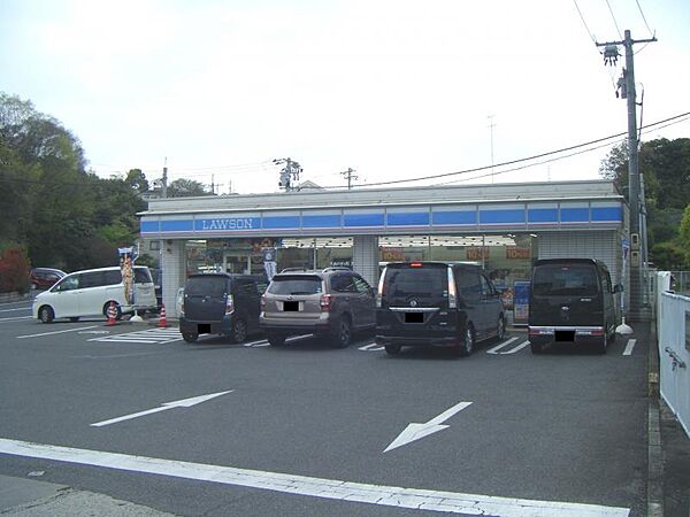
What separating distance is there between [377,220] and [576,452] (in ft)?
51.7

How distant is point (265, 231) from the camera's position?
24109 millimetres

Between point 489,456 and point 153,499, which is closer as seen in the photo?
point 153,499

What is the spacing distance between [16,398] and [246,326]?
796 centimetres

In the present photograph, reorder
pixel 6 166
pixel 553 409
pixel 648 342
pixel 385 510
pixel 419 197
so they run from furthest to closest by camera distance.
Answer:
1. pixel 6 166
2. pixel 419 197
3. pixel 648 342
4. pixel 553 409
5. pixel 385 510

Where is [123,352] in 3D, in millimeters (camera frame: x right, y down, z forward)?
(-5245, 2221, 16688)

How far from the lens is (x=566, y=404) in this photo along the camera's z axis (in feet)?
31.3

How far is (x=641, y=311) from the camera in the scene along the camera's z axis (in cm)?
2328

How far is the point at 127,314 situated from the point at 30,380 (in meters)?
13.3

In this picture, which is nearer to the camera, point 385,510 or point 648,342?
point 385,510

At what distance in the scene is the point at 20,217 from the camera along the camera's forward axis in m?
53.1

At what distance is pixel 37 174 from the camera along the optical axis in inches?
2446

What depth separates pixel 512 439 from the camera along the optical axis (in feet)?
25.1

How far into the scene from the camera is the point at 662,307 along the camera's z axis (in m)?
9.77

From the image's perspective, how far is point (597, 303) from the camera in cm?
1449

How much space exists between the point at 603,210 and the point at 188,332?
39.8 ft

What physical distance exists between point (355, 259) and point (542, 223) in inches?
241

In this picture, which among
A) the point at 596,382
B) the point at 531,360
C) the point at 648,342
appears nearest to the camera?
the point at 596,382

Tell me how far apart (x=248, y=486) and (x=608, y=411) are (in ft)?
17.0

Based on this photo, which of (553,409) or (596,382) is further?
(596,382)

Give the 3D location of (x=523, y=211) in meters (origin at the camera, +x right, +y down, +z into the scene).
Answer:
(5.32, -1.39, 20.95)

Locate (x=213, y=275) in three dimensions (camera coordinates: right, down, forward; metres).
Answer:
(-3.33, 0.42, 17.80)

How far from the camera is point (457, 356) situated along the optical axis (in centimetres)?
1477
